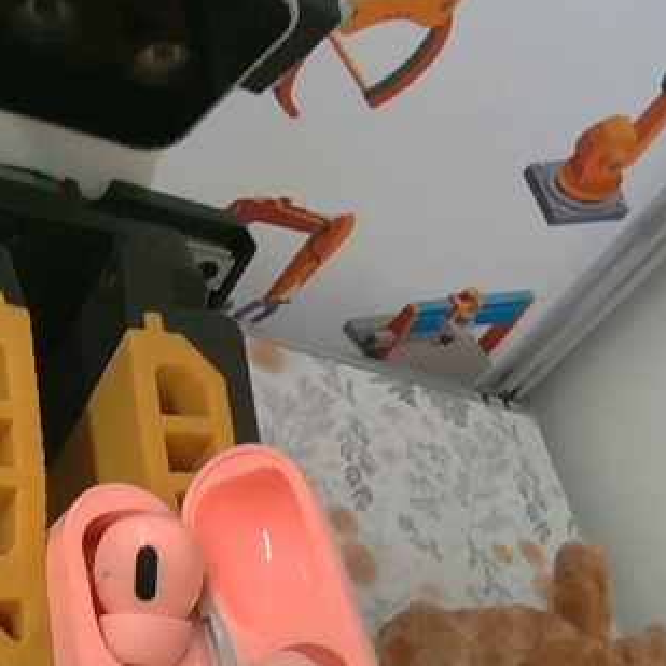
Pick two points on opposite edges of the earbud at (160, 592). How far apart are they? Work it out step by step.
Physical size ≈ 1.4 cm
Edge pixels: (95, 592), (199, 592)
Apparent size = 199 - 95 = 104 px
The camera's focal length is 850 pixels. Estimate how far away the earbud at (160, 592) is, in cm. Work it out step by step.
Distance = focal length × physical size / apparent size = 850 × 1.4 / 104 = 11.4 cm
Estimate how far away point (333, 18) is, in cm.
13.7
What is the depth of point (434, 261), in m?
0.843
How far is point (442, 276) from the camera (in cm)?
86.0
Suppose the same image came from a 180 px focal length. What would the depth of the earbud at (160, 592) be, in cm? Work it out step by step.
Distance = focal length × physical size / apparent size = 180 × 1.4 / 104 = 2.4 cm
